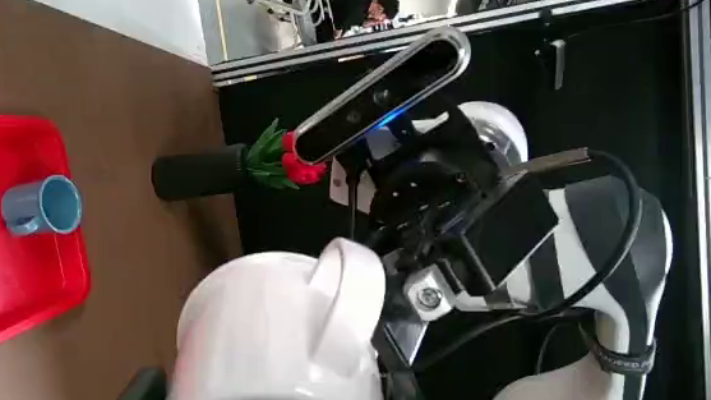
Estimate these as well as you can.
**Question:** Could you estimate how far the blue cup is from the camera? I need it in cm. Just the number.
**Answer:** 64.1

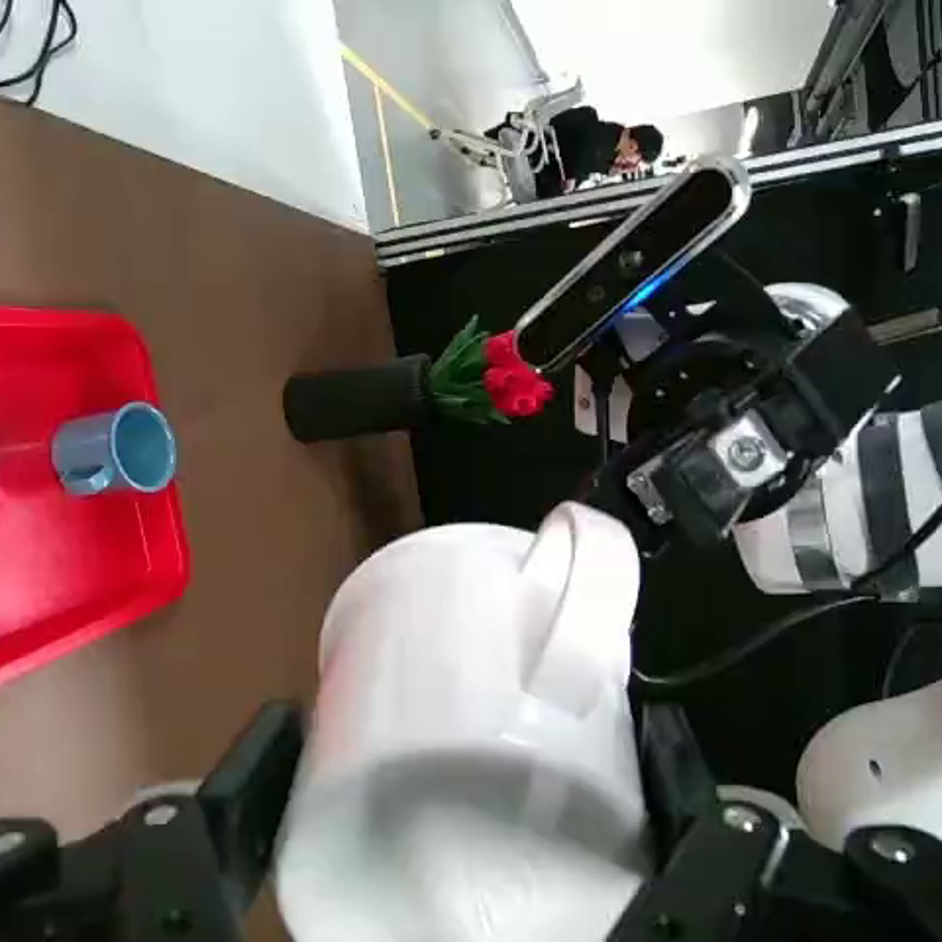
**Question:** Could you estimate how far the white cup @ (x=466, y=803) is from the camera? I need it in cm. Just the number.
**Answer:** 12.0

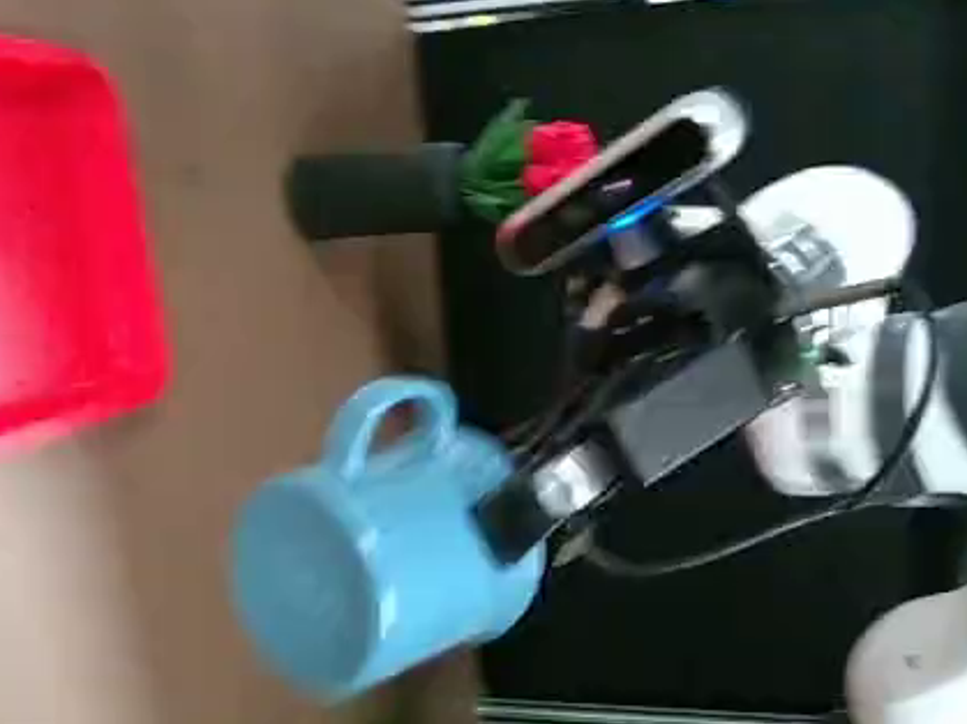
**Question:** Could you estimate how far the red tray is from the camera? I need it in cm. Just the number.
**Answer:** 61.0

